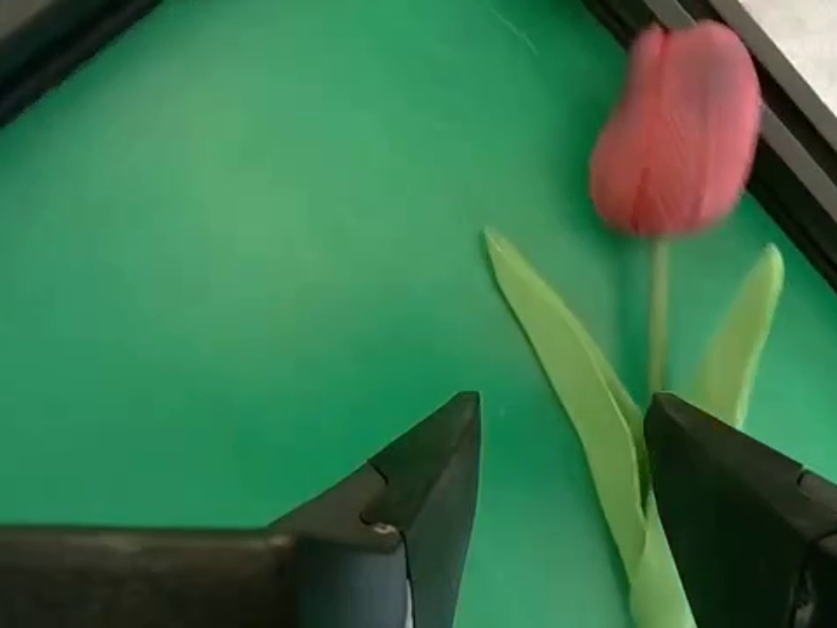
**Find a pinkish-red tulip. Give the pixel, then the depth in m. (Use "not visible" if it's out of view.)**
(x=673, y=131), 0.120 m

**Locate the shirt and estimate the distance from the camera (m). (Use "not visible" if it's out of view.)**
not visible

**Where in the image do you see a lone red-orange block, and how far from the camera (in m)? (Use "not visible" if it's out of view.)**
not visible

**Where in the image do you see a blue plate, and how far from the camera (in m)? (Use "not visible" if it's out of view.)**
not visible

